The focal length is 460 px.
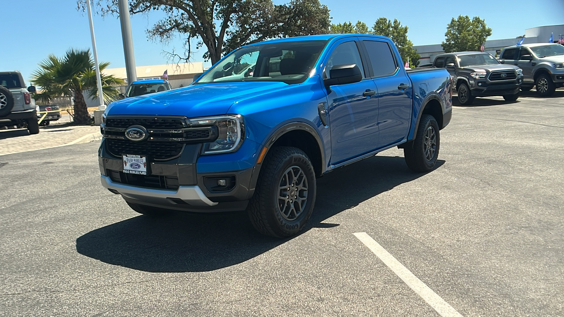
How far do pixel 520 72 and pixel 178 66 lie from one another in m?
22.2

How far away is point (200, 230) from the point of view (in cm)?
466

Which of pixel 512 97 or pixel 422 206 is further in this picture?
pixel 512 97

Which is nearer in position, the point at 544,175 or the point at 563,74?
the point at 544,175

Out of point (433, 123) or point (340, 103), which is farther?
point (433, 123)

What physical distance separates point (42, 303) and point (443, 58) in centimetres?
1773

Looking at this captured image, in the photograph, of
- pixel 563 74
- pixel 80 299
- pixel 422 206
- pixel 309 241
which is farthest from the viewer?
pixel 563 74

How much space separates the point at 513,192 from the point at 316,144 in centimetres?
267

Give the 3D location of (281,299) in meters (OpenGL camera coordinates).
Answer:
(0.00, -0.97, -3.15)

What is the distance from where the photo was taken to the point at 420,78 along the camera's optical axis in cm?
637

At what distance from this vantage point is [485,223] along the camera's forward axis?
4531mm

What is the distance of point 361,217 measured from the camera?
4.81 meters

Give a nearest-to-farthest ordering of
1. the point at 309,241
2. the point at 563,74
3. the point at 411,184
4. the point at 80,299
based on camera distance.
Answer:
the point at 80,299 → the point at 309,241 → the point at 411,184 → the point at 563,74

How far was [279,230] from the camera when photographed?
13.5 feet

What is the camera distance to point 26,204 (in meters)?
5.98

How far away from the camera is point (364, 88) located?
525 cm

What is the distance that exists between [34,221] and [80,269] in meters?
1.82

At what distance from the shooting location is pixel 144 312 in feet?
9.97

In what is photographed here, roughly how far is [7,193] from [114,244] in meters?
3.41

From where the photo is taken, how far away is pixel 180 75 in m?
71.9

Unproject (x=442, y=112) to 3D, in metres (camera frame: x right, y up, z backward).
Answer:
(2.41, 0.69, -6.90)

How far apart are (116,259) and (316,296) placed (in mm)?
1853

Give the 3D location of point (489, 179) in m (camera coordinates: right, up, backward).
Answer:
(2.80, -0.28, -6.20)
